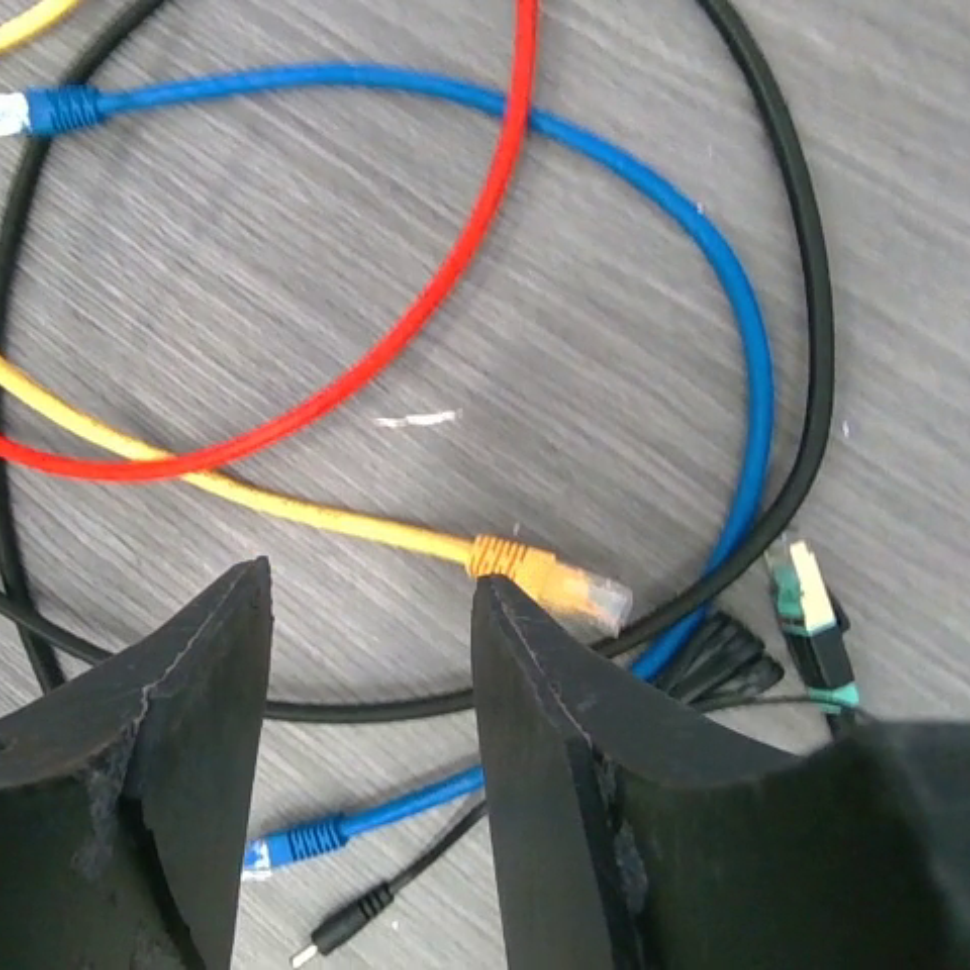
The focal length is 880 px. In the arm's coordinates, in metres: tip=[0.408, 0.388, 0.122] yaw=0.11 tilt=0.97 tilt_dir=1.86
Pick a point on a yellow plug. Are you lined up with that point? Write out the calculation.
Yellow plug: at (578, 595)
Going straight down, the gripper lands at: (462, 569)
Gap right in the image ≈ 0.034 m
Gap up in the image ≈ -0.006 m
Image right, in the arm's axes = (cos(yaw), sin(yaw)) = (cos(0.11), sin(0.11)) = (0.994, 0.110)
Image up, in the arm's axes = (-sin(yaw), cos(yaw)) = (-0.110, 0.994)
Move = gap right × image right + gap up × image up = 0.034 × (0.994, 0.110) + (-0.006) × (-0.110, 0.994) = (0.034, -0.002) m
Goal = tip + move = (0.408, 0.388) + (0.034, -0.002) = (0.442, 0.386) m
Length of the move = √(0.034² + (-0.002)²) = 0.034 m
Lined up (within 0.02 m)? 0.034 ≥ 0.02, so no
